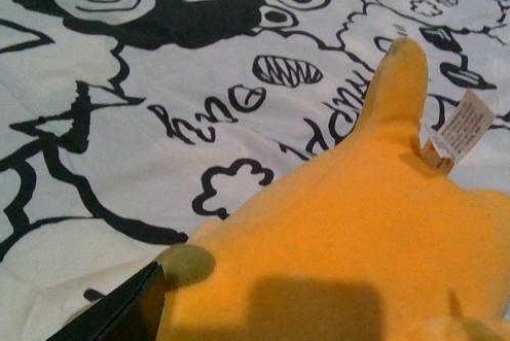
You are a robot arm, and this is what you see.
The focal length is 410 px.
<question>How far are the plush toy at x=345, y=304 and the pale paper tag at x=445, y=147 from each other?</question>
<answer>0.100 m.</answer>
<question>Is the breadth of the pale paper tag at x=445, y=147 smaller than 0.007 m? Return a boolean.</question>
<answer>False</answer>
<question>Identify whichever of the pale paper tag at x=445, y=147 and the plush toy at x=345, y=304 lies farther from the camera.</question>
<answer>The pale paper tag.</answer>
<question>longest dimension the pale paper tag at x=445, y=147</question>
<answer>0.040 m.</answer>
